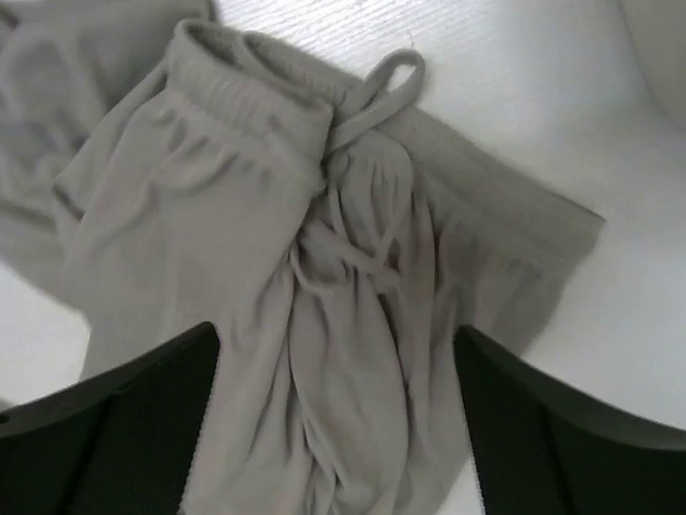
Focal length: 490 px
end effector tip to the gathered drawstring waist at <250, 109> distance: 16.5 centimetres
